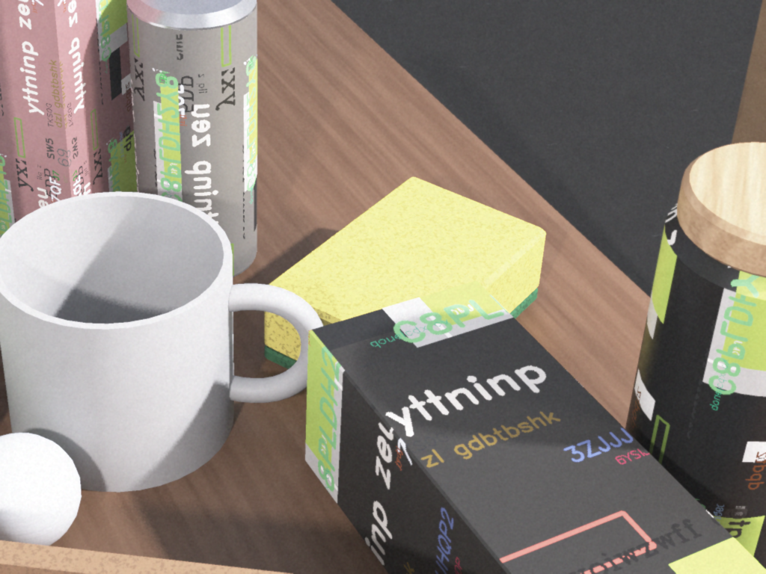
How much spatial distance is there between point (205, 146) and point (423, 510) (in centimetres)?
20.5

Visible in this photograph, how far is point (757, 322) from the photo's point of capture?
46.7 cm

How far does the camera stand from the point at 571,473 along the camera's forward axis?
1.601ft

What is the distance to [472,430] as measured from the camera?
50.3cm

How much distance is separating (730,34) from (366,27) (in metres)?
0.739

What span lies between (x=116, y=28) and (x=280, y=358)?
0.507 feet

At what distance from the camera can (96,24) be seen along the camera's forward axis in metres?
0.611

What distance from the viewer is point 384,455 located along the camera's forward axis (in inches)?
20.15

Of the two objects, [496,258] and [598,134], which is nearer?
[496,258]

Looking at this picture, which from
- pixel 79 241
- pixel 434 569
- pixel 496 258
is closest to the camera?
pixel 434 569

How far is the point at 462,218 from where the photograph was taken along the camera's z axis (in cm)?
65.8

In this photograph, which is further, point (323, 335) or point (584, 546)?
point (323, 335)

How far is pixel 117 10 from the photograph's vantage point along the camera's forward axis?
62.3 centimetres

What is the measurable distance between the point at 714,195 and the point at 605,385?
0.172m

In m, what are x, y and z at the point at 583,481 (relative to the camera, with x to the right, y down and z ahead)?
(0.065, 0.063, 0.485)

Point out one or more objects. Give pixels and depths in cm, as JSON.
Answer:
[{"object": "mug", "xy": [137, 371], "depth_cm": 53.1}]

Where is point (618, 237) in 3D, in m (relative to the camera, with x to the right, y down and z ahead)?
(0.381, -0.080, 2.411)

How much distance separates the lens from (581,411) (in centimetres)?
51.3
